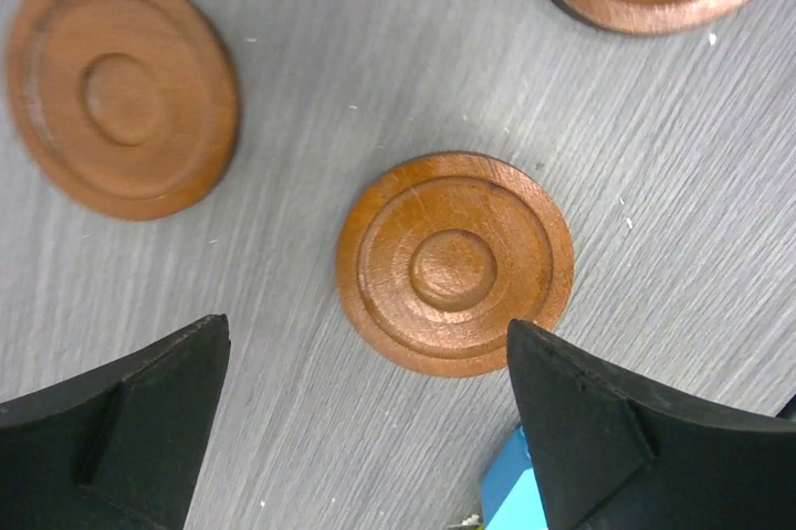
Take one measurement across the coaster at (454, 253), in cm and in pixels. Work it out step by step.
True span ≈ 10.8 cm
Edges: (362, 335), (543, 192)
Span in pixels = √((543 - 362)² + (335 - 192)²) = 231 px
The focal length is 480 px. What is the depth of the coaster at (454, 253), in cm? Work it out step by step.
Depth = focal length × true span / span in pixels = 480 × 10.8 / 231 = 22.4 cm
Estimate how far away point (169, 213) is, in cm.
22.8
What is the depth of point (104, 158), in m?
0.225
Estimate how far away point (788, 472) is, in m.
0.050
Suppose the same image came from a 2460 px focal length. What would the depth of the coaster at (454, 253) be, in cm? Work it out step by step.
Depth = focal length × true span / span in pixels = 2460 × 10.8 / 231 = 115.0 cm
